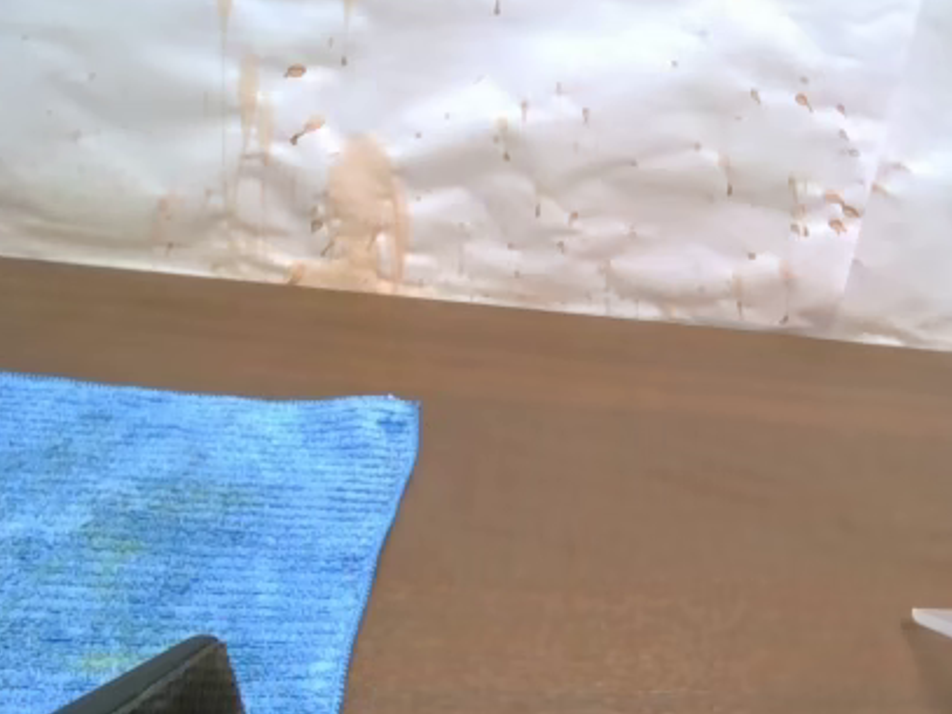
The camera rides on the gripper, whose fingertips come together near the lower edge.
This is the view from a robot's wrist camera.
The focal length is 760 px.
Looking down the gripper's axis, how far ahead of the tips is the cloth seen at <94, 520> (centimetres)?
19.4 cm forward.
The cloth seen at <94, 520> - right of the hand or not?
No.
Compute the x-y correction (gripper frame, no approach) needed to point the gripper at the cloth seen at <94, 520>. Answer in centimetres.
23.5 cm left, 12.5 cm down.
